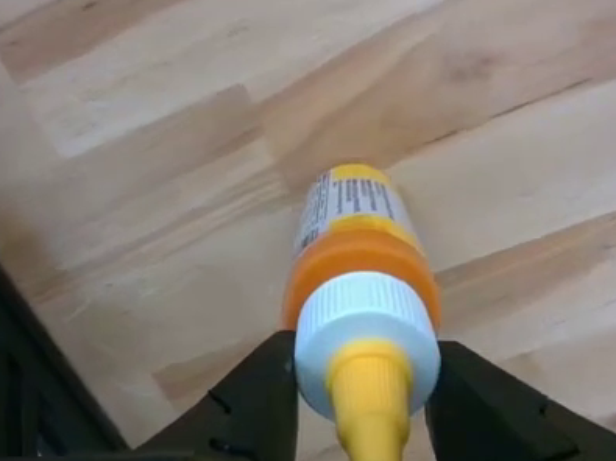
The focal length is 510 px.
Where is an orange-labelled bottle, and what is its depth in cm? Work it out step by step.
Position in the image: (359, 307)
Opposite edges: (293, 329), (435, 329)
Span in pixels = 435 − 293 = 142 px
Real span ≈ 2.7 cm
Distance from the camera = focal length × real span ÷ span in pixels = 510 × 2.7 ÷ 142 = 9.7 cm
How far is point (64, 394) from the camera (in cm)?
19.3
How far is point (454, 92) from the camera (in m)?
0.161
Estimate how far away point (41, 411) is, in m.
0.184
